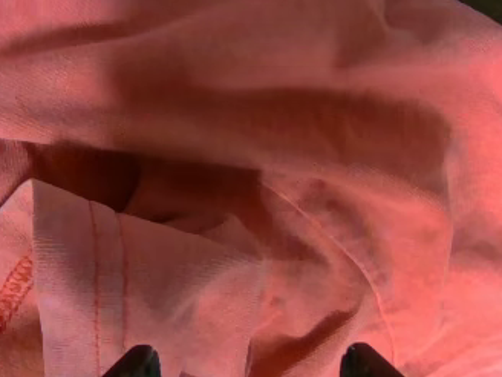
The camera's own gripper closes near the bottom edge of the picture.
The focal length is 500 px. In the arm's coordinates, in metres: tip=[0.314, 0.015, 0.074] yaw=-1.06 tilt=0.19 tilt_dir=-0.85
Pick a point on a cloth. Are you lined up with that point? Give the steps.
Cloth: at (141, 131)
Spot straight below the gripper: (209, 220)
Offset right in the picture: about -0.020 m
Offset up in the picture: about 0.026 m
Picture right, in the arm's axes = (cos(yaw), sin(yaw)) = (cos(-1.06), sin(-1.06)) = (0.489, -0.872)
Picture up, in the arm's axes = (-sin(yaw), cos(yaw)) = (0.872, 0.489)
Move = offset right * picture right + offset up * picture up = -0.020 * (0.489, -0.872) + 0.026 * (0.872, 0.489) = (0.013, 0.030) m
Target = tip + move = (0.314, 0.015) + (0.013, 0.030) = (0.327, 0.045) m
Length of the move = sqrt(0.013^2 + 0.030^2) = 0.033 m
Lined up (within 0.02 m)? 0.033 >= 0.02, so no
